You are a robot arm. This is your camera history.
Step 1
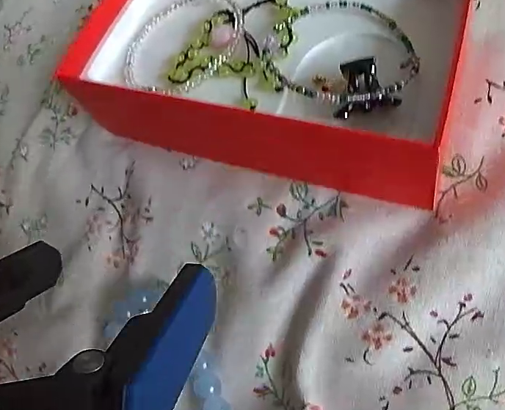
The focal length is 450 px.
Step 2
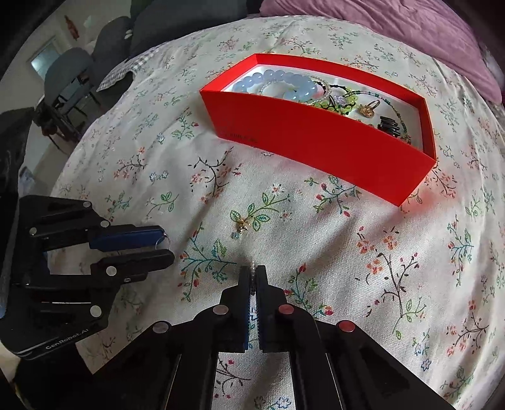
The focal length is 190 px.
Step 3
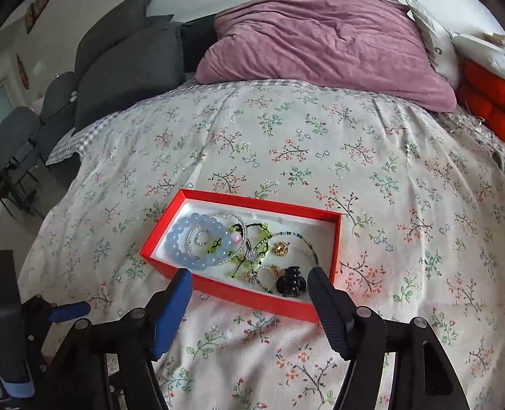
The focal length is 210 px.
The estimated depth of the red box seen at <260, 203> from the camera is 21.0 centimetres.
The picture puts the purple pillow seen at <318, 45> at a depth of 43.6 centimetres.
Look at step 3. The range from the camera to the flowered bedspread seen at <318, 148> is 31.3 centimetres.
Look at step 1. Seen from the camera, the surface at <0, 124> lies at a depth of 28.4 centimetres.
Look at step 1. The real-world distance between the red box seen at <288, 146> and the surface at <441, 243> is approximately 7.1 centimetres.
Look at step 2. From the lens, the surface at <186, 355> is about 5.1 centimetres away.
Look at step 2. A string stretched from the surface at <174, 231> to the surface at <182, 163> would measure 6.8 centimetres.
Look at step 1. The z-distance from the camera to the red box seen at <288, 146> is 16.7 centimetres.
